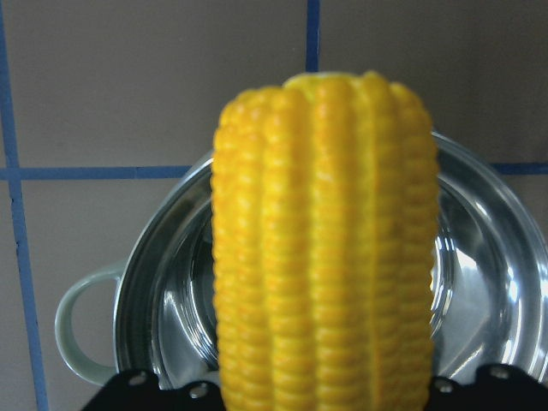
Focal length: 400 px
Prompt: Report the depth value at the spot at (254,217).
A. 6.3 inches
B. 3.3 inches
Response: B

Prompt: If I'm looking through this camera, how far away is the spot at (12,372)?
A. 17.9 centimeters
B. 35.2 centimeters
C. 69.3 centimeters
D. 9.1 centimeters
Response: B

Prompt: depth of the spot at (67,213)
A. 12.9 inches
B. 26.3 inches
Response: A

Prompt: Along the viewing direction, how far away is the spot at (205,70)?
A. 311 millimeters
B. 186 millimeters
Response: A

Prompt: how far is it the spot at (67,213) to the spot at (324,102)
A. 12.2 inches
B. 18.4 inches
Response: A

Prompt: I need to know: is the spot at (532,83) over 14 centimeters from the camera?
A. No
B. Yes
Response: B

